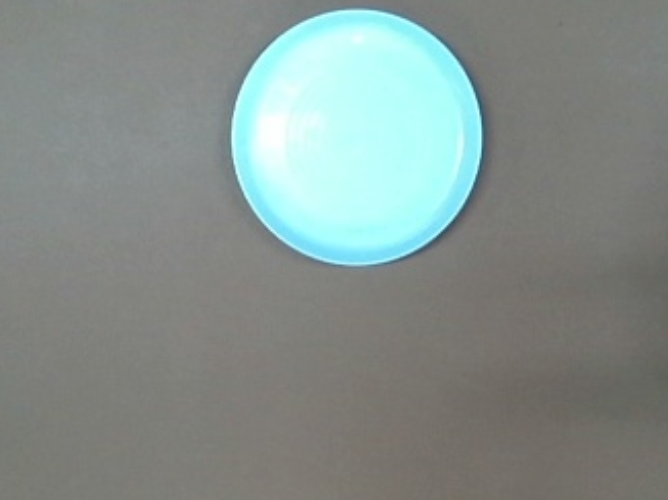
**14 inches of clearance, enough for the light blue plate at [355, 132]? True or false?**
true

